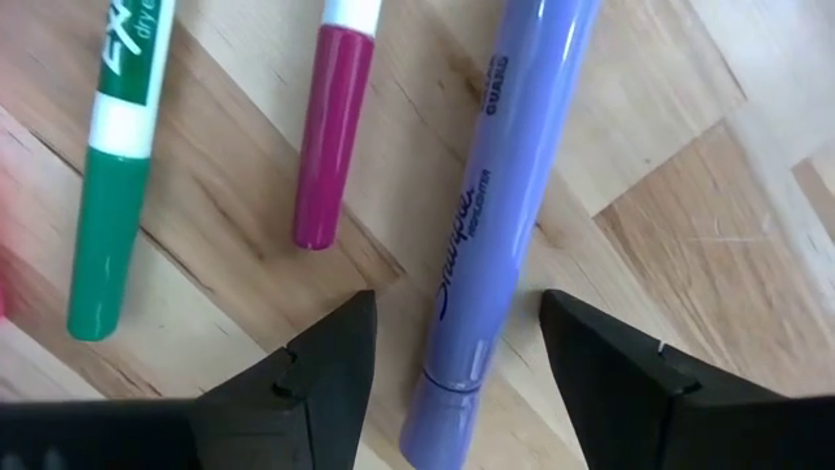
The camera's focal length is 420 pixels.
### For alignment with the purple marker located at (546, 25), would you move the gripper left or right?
Right, that's it.

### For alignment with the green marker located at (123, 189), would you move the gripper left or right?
Left, that's it.

